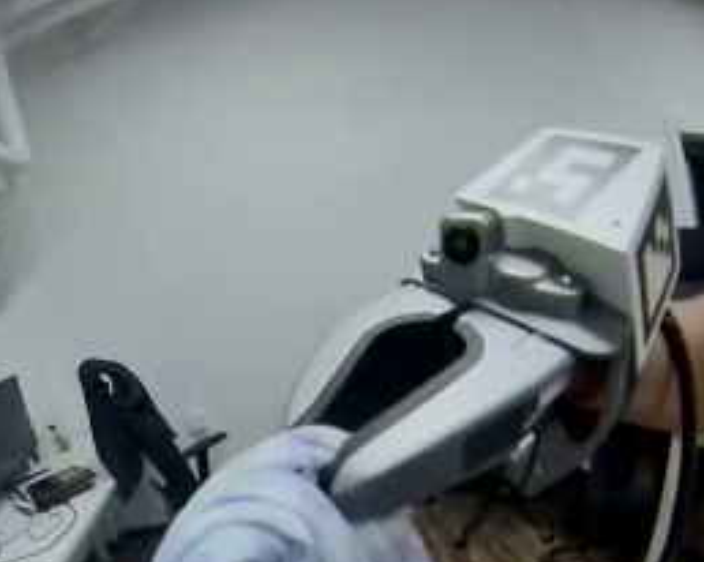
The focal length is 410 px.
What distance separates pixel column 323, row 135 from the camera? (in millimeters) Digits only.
2093
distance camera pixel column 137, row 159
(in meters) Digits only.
1.889
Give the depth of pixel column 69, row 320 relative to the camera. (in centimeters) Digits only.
175.7
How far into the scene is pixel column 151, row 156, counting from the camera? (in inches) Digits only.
75.0
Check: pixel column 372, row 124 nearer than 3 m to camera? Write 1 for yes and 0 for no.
1
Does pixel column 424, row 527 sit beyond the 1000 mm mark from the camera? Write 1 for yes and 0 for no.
1
